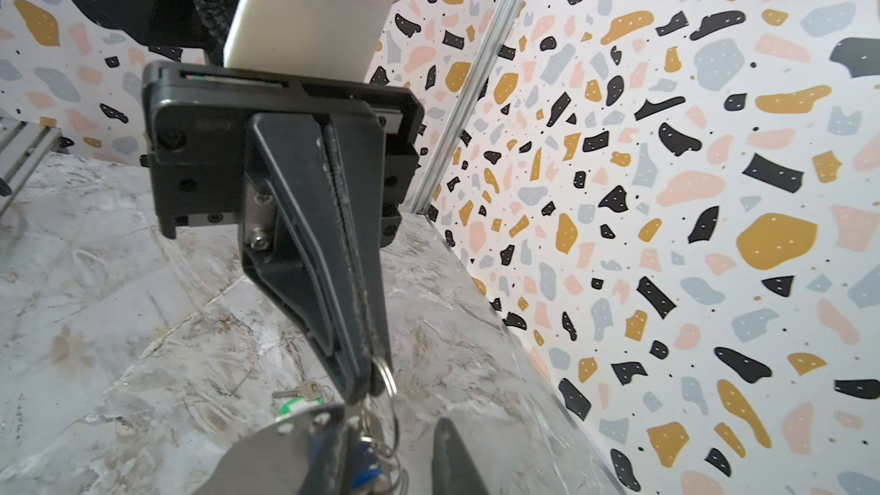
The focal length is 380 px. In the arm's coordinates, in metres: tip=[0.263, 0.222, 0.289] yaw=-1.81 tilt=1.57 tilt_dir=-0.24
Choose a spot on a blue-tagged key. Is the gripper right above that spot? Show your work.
Blue-tagged key: at (365, 468)
Spot straight below the gripper: (379, 452)
Error right in the picture ≈ -0.003 m
Error up in the picture ≈ -0.004 m
Picture right, in the arm's axes = (cos(yaw), sin(yaw)) = (cos(-1.81), sin(-1.81)) = (-0.237, -0.972)
Picture up, in the arm's axes = (-sin(yaw), cos(yaw)) = (0.972, -0.237)
Move = error right * picture right + error up * picture up = -0.003 * (-0.237, -0.972) + (-0.004) * (0.972, -0.237) = (-0.003, 0.004) m
Goal = tip + move = (0.263, 0.222) + (-0.003, 0.004) = (0.260, 0.226) m
Distance to move = sqrt((-0.003)^2 + 0.004^2) = 0.005 m
Lined up (within 0.02 m)? 0.005 < 0.02, so yes
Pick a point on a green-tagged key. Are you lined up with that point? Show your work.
Green-tagged key: at (303, 391)
Spot straight below the gripper: (379, 452)
Error right in the picture ≈ 0.015 m (measured parallel to the ground, though from here the point appears left of the landing spot)
Error up in the picture ≈ 0.234 m
Picture right, in the arm's axes = (cos(yaw), sin(yaw)) = (cos(-1.81), sin(-1.81)) = (-0.237, -0.972)
Picture up, in the arm's axes = (-sin(yaw), cos(yaw)) = (0.972, -0.237)
Move = error right * picture right + error up * picture up = 0.015 * (-0.237, -0.972) + 0.234 * (0.972, -0.237) = (0.224, -0.070) m
Goal = tip + move = (0.263, 0.222) + (0.224, -0.070) = (0.487, 0.152) m
Distance to move = sqrt(0.224^2 + (-0.070)^2) = 0.235 m
Lined up (within 0.02 m)? 0.235 >= 0.02, so no
